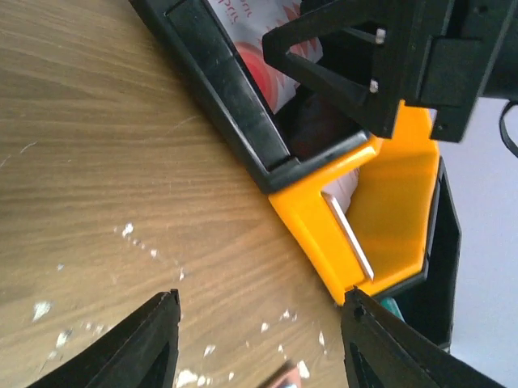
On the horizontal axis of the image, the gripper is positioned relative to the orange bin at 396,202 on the left.
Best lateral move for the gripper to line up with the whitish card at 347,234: right.
